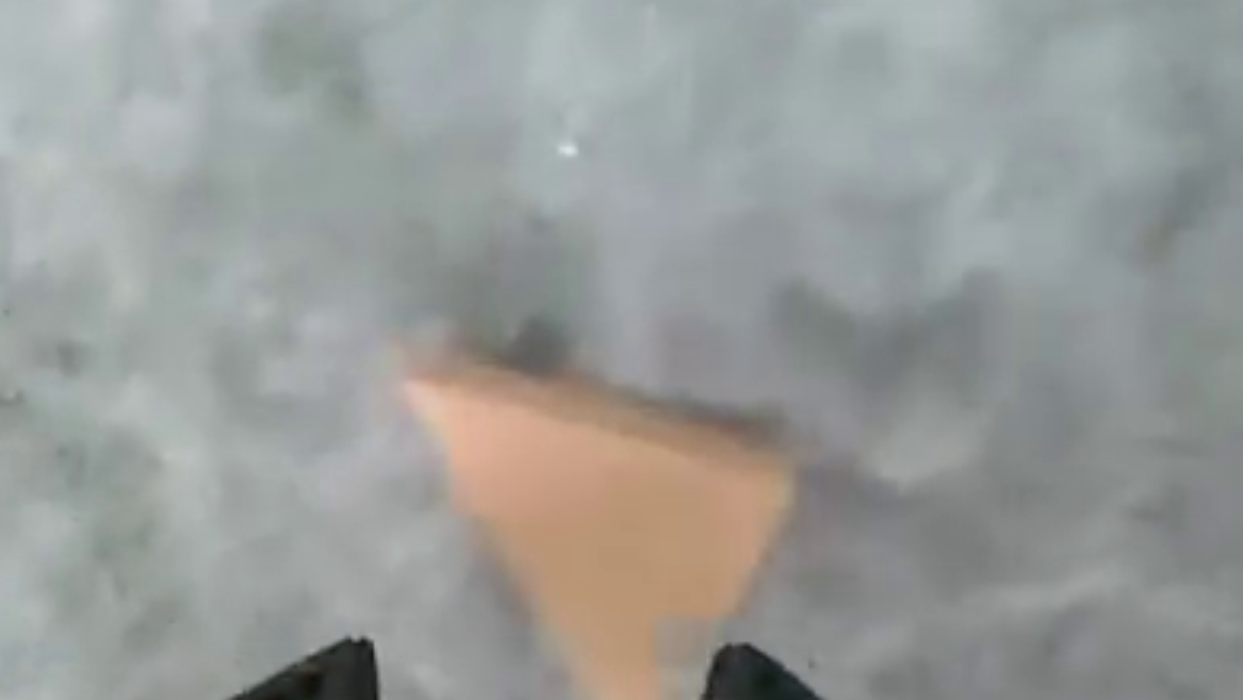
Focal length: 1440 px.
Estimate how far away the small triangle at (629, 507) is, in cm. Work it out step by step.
Actual span ~ 2.5 cm
Edges: (515, 579), (743, 436)
Span in pixels = sqrt((743 - 515)**2 + (579 - 436)**2) = 269 px
Distance from the camera = focal length * actual span / span in pixels = 1440 * 2.5 / 269 = 13.4 cm
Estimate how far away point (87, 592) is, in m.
0.14
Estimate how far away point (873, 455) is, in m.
0.13
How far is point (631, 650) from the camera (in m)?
0.14
